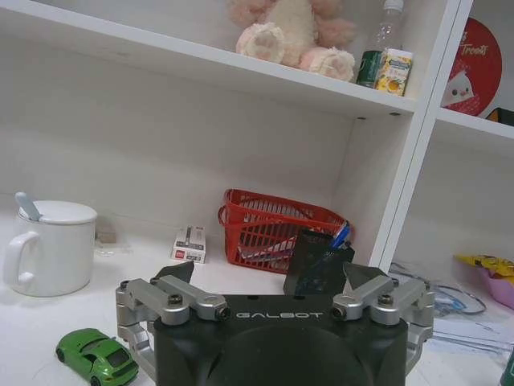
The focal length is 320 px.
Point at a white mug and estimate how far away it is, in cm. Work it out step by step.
Location: (49, 257)
Edges: (45, 296), (54, 201)
Span in the image = sqrt((54 - 45)^2 + (296 - 201)^2) = 95 px
True span: about 11.6 cm
Distance from the camera = focal length * true span / span in the image = 320 * 11.6 / 95 = 39.1 cm
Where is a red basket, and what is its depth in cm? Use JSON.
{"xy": [263, 224], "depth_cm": 54.2}
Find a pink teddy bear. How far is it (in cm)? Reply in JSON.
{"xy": [297, 34], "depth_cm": 54.3}
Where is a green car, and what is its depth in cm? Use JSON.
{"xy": [95, 355], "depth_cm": 26.8}
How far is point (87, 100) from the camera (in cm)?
66.2
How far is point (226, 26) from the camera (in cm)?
65.6
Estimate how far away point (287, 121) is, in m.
0.703
